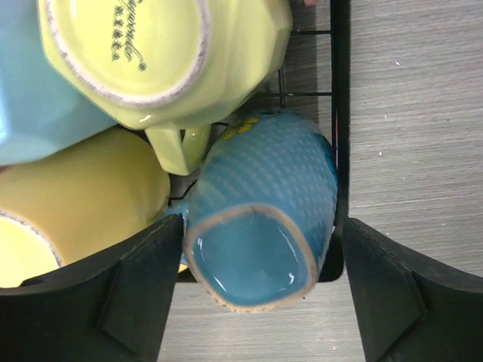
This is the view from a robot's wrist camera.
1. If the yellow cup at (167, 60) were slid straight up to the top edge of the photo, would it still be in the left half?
Yes.
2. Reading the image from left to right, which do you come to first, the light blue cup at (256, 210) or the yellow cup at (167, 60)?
The yellow cup.
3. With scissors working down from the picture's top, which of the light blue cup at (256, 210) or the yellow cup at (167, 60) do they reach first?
The yellow cup.
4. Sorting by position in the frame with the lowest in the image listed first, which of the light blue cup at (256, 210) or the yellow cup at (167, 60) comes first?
The light blue cup.
